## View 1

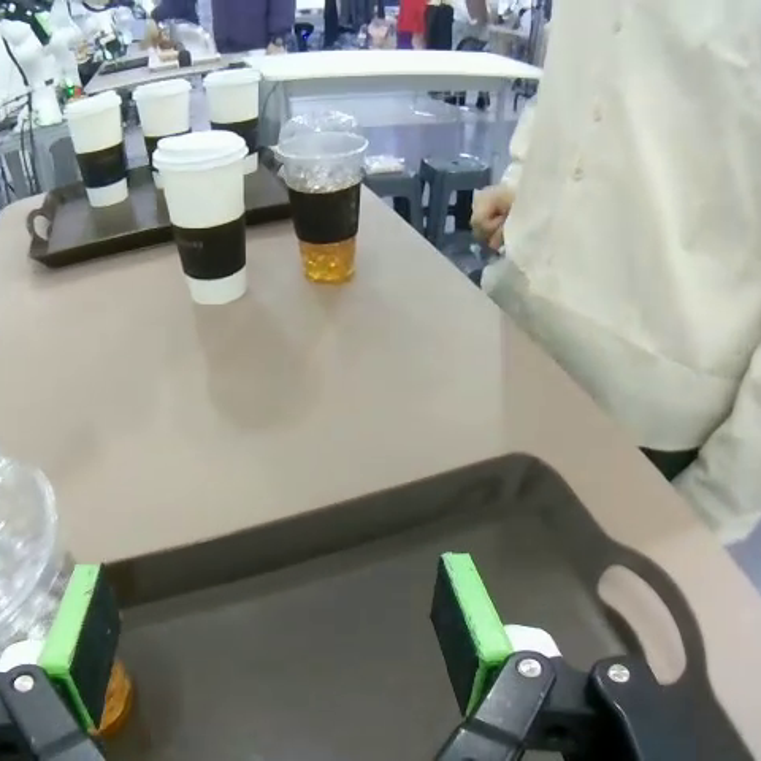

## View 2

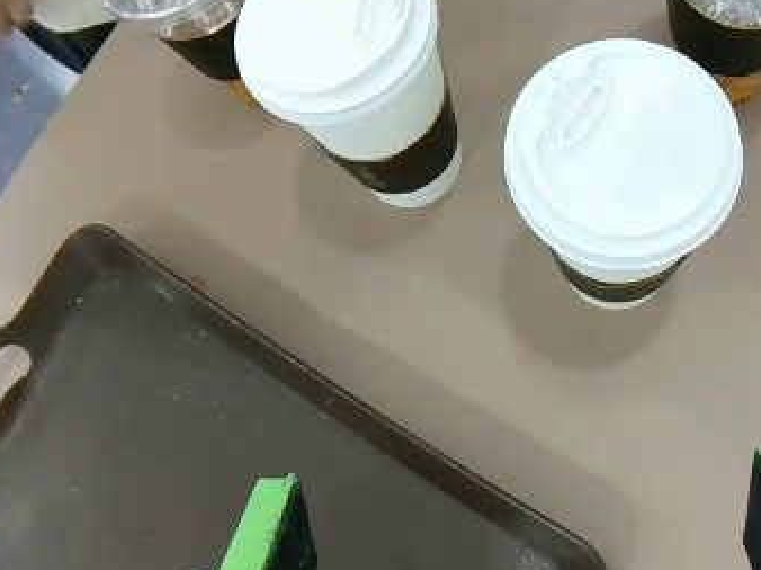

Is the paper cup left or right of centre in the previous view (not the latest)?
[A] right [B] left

B

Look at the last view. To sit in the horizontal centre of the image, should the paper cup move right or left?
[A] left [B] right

A

